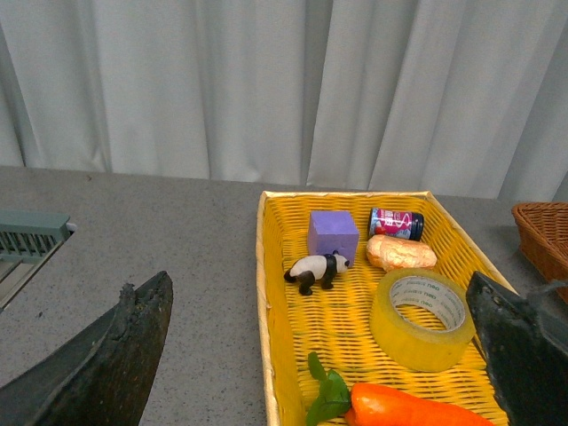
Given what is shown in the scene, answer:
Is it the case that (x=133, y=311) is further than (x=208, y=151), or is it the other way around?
(x=208, y=151)

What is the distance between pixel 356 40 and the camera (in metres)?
0.572

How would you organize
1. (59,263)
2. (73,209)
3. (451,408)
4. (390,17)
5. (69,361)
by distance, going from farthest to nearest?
(73,209) > (390,17) > (59,263) > (451,408) > (69,361)

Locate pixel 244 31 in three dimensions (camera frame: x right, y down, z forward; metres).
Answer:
(-0.065, -0.307, 0.580)

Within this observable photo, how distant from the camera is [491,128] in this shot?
64.2 cm

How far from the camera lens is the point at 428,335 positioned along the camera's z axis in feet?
1.176

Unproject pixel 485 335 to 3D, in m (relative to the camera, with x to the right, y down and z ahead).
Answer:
(0.052, 0.030, 0.091)

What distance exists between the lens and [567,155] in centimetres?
68.2

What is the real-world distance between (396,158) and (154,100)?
0.466 metres

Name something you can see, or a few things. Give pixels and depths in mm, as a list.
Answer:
- grey grille (27, 232): 579 mm

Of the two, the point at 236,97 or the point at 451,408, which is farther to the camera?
the point at 236,97

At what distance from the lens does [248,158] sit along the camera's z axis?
2.323 ft

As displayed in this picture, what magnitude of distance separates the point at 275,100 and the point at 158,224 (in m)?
0.298

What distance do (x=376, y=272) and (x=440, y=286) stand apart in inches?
4.14

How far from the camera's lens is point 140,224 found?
596 millimetres

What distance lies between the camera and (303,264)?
457 millimetres

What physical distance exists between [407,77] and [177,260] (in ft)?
1.563

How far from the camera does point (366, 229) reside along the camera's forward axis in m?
0.596
